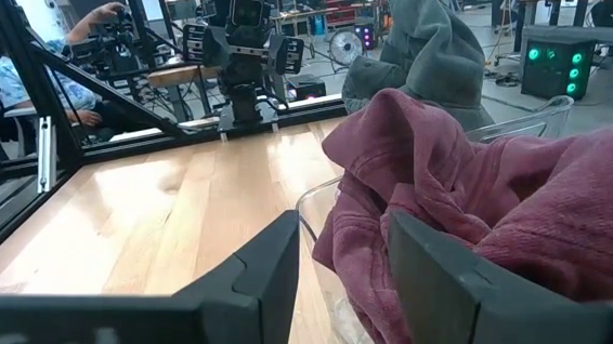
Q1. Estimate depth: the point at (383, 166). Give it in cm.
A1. The point at (383, 166) sits 18 centimetres from the camera.

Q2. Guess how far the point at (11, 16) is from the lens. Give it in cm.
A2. The point at (11, 16) has a depth from the camera of 60 centimetres.

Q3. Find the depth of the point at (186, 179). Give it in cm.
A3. From where the picture was taken, the point at (186, 179) is about 59 centimetres away.

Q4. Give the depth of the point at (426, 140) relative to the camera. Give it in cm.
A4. The camera is separated from the point at (426, 140) by 17 centimetres.

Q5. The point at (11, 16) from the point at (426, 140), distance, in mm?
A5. The distance separating the point at (11, 16) and the point at (426, 140) is roughly 748 millimetres.

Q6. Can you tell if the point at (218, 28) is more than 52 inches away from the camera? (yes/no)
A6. No

